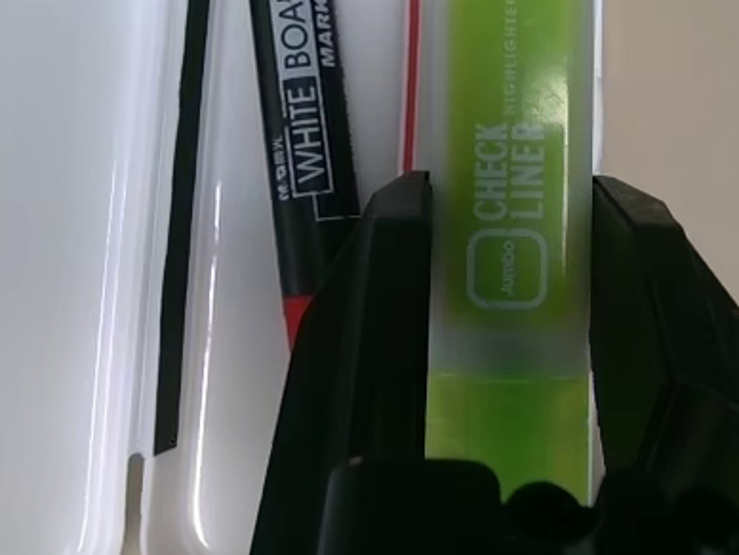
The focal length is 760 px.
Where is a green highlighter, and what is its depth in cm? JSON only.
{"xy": [513, 31], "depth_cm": 11.1}
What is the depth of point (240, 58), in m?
0.164
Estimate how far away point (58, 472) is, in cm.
14.0
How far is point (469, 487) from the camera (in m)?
0.062
